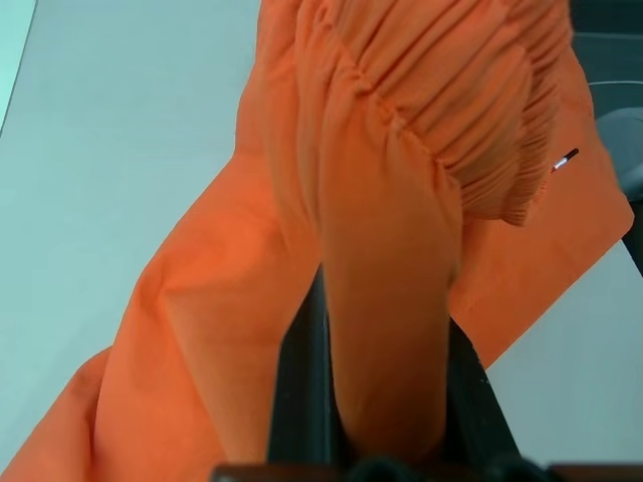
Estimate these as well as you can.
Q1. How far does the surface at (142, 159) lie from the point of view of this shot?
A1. I'd estimate 11 inches.

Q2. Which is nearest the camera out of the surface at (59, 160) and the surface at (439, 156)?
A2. The surface at (439, 156) is nearer.

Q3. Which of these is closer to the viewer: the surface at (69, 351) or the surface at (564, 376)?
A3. The closer one is the surface at (564, 376).

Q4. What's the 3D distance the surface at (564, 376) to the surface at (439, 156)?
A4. It comes to 7 inches.

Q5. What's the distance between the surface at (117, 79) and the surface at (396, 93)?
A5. Close to 13 inches.

